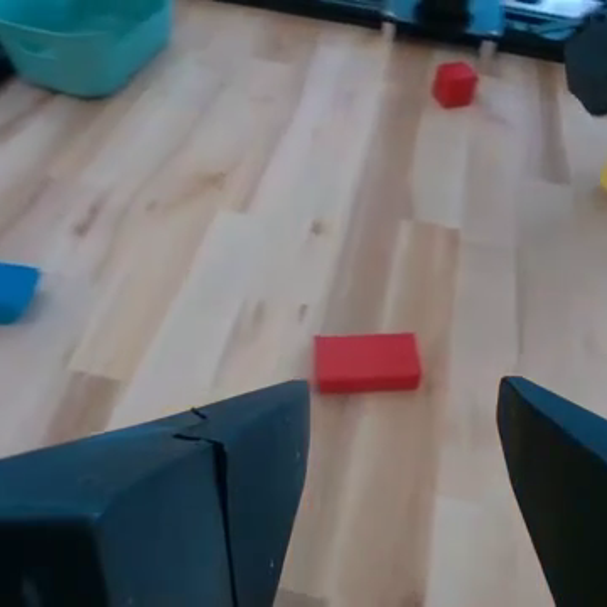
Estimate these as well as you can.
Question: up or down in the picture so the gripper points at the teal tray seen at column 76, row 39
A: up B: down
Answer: A

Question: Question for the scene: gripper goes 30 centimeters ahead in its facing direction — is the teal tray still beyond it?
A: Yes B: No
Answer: A

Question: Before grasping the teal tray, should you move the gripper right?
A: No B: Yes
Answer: A

